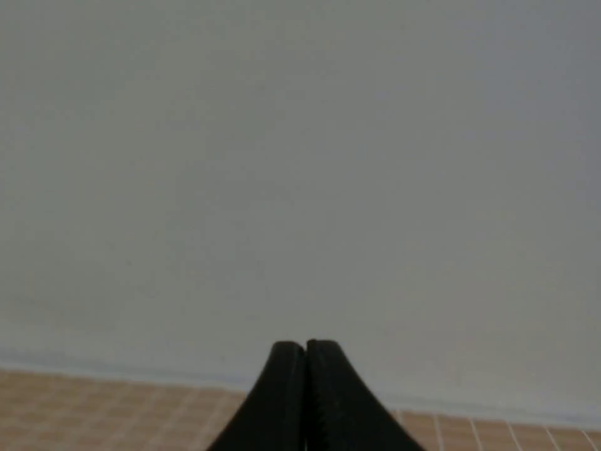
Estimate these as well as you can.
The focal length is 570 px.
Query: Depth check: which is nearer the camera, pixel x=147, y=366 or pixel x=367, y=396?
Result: Pixel x=367, y=396
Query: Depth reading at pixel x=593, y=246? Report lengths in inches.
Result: 21.7 inches
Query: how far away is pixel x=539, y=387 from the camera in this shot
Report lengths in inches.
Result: 23.1 inches
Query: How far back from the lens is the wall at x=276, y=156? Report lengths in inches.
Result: 22.2 inches
